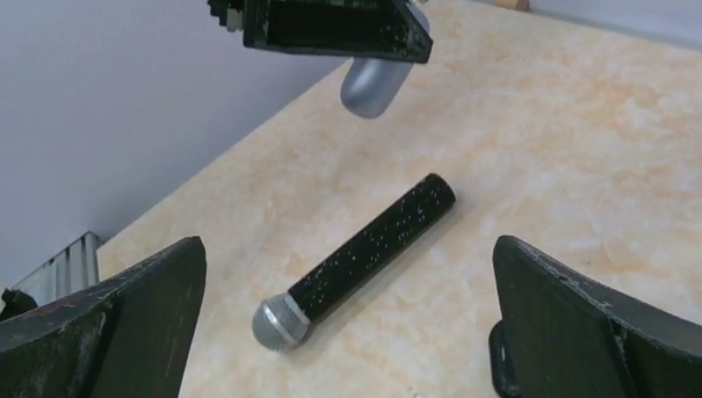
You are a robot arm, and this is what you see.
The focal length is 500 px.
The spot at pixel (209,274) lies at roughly 619 millimeters from the camera.
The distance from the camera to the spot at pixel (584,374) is 90 millimeters.
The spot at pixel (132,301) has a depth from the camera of 101 millimeters.
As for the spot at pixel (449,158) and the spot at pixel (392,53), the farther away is the spot at pixel (449,158).
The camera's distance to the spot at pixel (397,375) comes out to 416 millimeters.
